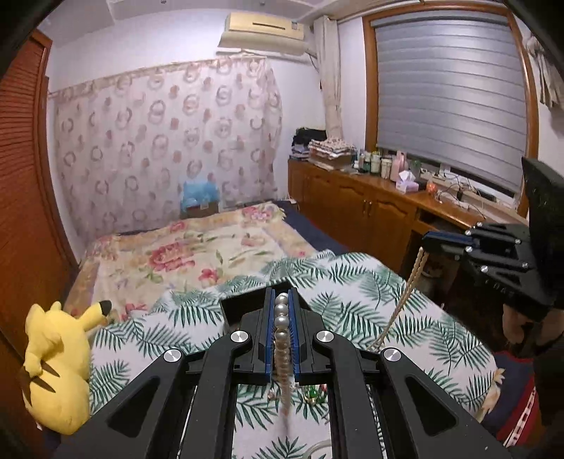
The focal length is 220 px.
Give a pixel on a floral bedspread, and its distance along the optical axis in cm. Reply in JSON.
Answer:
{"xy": [196, 254], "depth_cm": 107.3}

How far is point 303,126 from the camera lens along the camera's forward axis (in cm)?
214.2

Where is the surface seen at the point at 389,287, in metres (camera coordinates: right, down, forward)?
(0.242, 0.107, 0.438)

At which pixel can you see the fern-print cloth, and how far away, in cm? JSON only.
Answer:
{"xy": [352, 303], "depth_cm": 40.5}

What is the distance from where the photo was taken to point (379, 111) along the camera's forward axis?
5.207 ft

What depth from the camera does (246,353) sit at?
0.074 meters

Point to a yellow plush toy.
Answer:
(56, 359)

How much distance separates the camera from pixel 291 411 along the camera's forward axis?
22.6 centimetres

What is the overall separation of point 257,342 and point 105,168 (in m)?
2.162

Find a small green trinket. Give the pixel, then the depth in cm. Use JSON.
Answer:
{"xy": [313, 391], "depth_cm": 24.7}

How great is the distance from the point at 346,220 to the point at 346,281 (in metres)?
1.336

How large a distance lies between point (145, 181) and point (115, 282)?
1219mm

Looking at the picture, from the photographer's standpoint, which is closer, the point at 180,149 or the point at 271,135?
the point at 180,149

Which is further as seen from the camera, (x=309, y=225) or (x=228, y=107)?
(x=228, y=107)

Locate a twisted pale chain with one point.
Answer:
(405, 293)

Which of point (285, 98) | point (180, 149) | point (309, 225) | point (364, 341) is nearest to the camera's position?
point (364, 341)

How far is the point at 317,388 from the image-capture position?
25.6 cm

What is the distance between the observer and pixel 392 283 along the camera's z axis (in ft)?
1.477

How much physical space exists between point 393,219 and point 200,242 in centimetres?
121.7

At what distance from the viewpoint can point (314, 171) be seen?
1927 millimetres

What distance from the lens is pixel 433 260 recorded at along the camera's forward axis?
53.35 inches

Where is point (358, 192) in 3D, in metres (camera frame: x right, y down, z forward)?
(0.575, -0.360, 1.525)

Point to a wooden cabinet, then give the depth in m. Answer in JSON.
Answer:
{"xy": [373, 206], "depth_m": 1.427}
